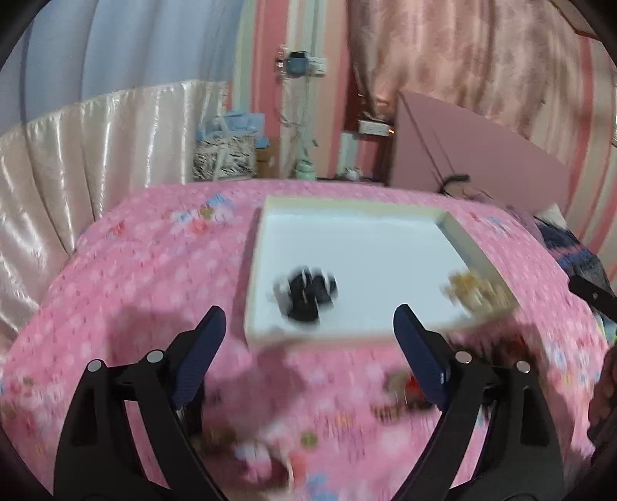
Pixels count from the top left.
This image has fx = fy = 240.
[request] What is the depth value of point (118, 264)?
A. 244 mm
B. 833 mm
C. 451 mm
[reply] A.
[request] In terms of distance to the camera, which is greater: the pink floral bedspread @ (146, 269) or the white tray @ (347, 246)?
A. the pink floral bedspread
B. the white tray
[reply] B.
[request] Which is more close to camera, the beige scrunchie @ (472, 289) or point (377, 86)?
A. point (377, 86)
B. the beige scrunchie @ (472, 289)
[reply] B.
[request] Please give distance of the pink floral bedspread @ (146, 269) from the beige scrunchie @ (472, 289).
A. 410 mm
B. 879 mm
[reply] A.
[request] Estimate the depth separation of point (280, 365) relative to point (163, 372).
A. 30 mm
B. 62 mm
C. 126 mm
[reply] C.
[request] What is the distance between the camera and point (291, 328)?
A. 809 mm
B. 221 mm
C. 423 mm
[reply] B.
[request] Compute the depth of point (130, 353) in camera coordinates.
A. 354 mm
B. 755 mm
C. 166 mm
[reply] C.
